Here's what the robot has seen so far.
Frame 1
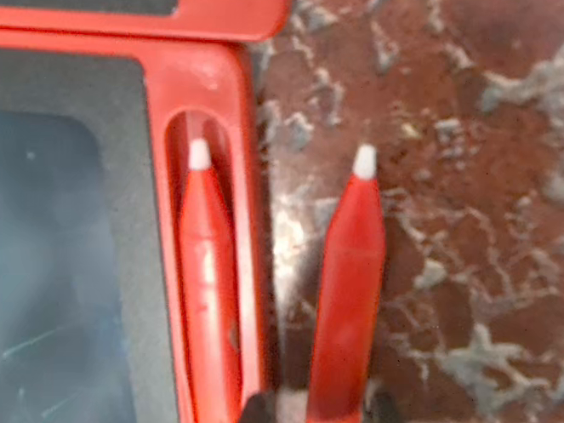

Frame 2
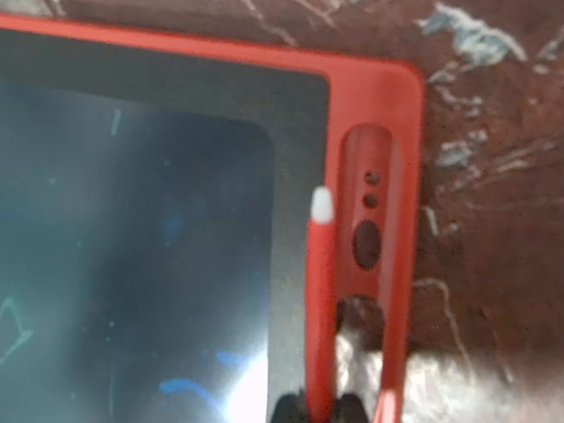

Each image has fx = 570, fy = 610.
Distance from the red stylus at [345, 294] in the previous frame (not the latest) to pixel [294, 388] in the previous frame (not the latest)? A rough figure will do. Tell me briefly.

It comes to 3 cm.

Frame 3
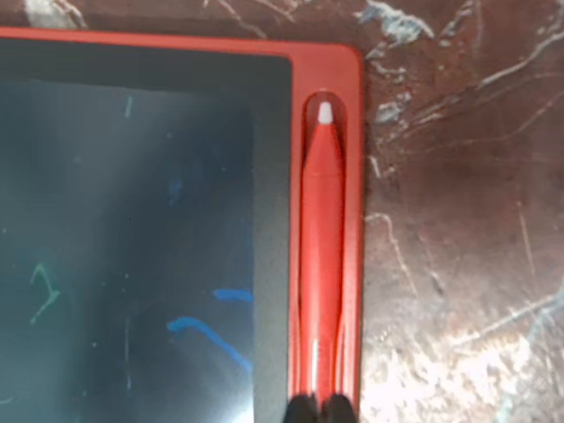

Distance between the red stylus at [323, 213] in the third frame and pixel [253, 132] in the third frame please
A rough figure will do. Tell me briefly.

That's roughly 2 cm.

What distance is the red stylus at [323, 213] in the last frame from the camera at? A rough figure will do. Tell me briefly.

Close to 13 cm.

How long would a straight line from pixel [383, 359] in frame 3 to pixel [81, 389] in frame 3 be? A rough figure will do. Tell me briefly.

Looks like 8 cm.

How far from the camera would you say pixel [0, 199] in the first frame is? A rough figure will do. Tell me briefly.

Its depth is about 10 cm.

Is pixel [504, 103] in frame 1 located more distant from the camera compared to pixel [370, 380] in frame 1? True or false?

false

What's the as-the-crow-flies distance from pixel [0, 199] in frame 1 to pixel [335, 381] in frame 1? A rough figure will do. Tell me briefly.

Best guess: 6 cm.

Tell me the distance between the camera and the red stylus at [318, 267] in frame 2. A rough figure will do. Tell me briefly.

It's 9 cm away.

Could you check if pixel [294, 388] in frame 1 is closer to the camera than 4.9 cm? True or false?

false

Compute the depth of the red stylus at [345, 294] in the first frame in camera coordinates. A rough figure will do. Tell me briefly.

Estimated at 9 cm.

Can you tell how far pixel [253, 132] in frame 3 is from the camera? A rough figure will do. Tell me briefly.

About 13 cm from the camera.

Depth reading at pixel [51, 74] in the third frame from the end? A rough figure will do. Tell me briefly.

Close to 9 cm.

